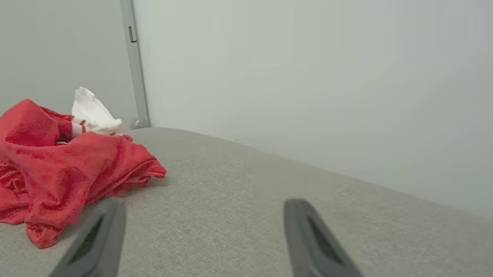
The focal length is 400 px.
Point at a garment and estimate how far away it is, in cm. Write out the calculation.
Pixel: (53, 176)
Endpoints: (45, 247), (87, 132)
Size in the image = √((87 - 45)² + (247 - 132)²) = 122 px
Actual size ≈ 11.5 cm
Depth = focal length × actual size / size in the image = 400 × 11.5 / 122 = 37.7 cm
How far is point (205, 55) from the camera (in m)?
0.803
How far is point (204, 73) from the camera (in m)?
0.824
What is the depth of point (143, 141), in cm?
58.8
